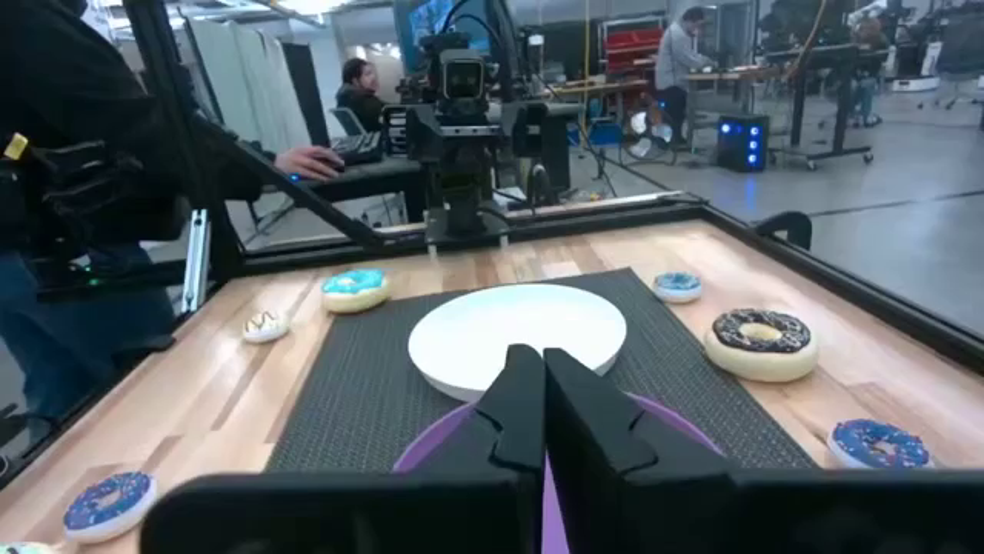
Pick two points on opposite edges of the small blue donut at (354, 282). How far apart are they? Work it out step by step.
True size: about 7.0 cm
Edge pixels: (326, 281), (383, 281)
Size in pixels = 383 - 326 = 57 px
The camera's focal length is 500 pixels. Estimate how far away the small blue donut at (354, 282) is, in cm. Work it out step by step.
Distance = focal length * true size / size in pixels = 500 * 7.0 / 57 = 61.4 cm
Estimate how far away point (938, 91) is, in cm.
367.4
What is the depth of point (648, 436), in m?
0.067
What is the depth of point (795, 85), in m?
3.633
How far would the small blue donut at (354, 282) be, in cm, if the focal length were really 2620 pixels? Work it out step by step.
Distance = focal length * true size / size in pixels = 2620 * 7.0 / 57 = 321.8 cm
